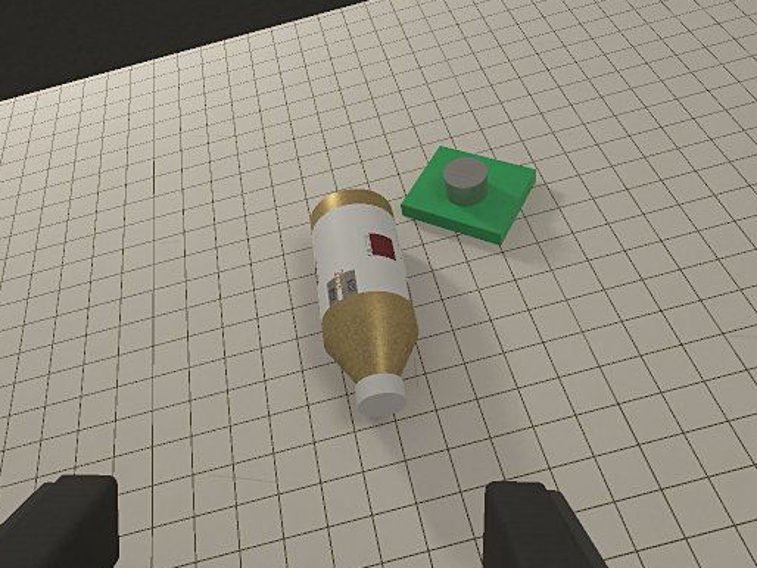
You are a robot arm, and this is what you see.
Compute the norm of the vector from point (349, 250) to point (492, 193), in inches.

5.5 in

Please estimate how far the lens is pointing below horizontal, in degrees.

53 degrees

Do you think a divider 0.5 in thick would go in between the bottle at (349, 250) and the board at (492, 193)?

Yes

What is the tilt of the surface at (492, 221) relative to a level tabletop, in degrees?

0 degrees

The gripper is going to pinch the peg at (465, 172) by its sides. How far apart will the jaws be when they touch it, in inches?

1.3 in

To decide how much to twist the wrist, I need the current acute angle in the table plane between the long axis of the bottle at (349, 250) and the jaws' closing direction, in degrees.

82 degrees

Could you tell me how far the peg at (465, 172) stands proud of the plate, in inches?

0.8 in

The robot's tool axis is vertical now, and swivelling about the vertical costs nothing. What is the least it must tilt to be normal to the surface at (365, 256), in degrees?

14 degrees

